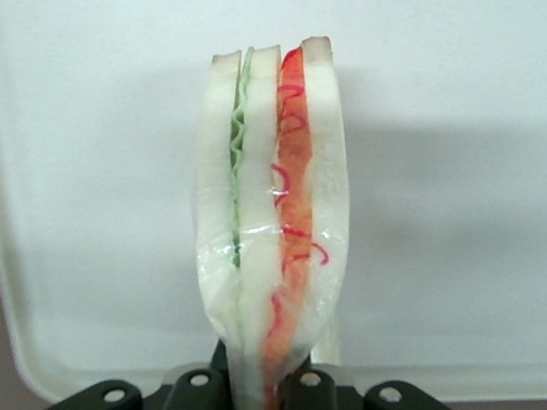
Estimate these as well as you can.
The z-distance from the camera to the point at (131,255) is 281 millimeters.
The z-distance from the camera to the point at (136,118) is 255 millimeters.
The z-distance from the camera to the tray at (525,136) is 248 millimeters.
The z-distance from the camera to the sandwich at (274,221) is 127 millimeters.
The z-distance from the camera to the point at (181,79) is 247 millimeters.
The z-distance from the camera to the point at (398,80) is 242 millimeters.
